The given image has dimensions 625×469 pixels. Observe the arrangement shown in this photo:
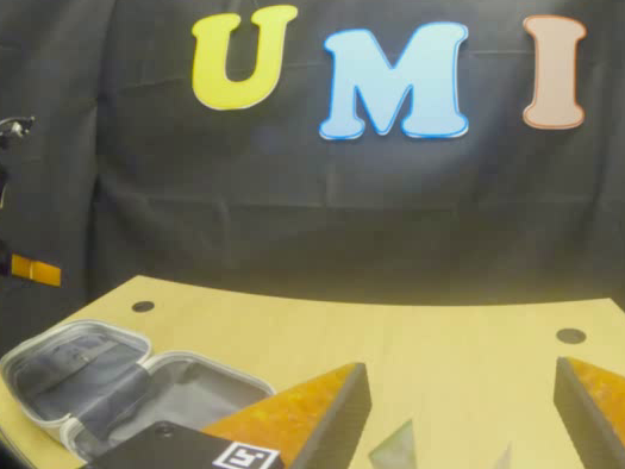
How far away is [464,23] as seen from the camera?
695 millimetres

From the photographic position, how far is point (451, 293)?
33.79 inches

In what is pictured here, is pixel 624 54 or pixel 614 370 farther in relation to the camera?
pixel 624 54

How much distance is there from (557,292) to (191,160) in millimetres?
1035

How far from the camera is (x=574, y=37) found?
0.600 meters

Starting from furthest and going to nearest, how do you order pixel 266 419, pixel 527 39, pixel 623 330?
pixel 527 39 → pixel 623 330 → pixel 266 419

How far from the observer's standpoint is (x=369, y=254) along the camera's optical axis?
0.900m

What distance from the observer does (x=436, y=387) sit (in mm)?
496

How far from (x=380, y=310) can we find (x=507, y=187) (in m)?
0.413

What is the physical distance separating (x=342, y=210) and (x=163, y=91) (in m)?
0.691

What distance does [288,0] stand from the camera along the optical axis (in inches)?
33.34

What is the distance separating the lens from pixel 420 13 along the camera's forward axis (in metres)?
0.730

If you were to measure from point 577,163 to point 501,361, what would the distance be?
1.756ft

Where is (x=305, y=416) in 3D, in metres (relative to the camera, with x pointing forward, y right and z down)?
(0.117, -0.008, 0.069)

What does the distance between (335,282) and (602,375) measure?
2.796 ft

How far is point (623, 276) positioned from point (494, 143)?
508 mm

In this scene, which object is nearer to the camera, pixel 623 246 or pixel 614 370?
pixel 614 370

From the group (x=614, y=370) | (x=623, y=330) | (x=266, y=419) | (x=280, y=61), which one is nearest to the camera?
(x=266, y=419)

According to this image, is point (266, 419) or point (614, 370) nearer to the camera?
point (266, 419)

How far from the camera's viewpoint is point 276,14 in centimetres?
86.4

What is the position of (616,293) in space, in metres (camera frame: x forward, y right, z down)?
(0.719, 0.725, 0.196)

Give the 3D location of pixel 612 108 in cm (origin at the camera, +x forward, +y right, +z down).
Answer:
(62.0, 65.6, -32.3)

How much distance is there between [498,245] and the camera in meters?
0.791
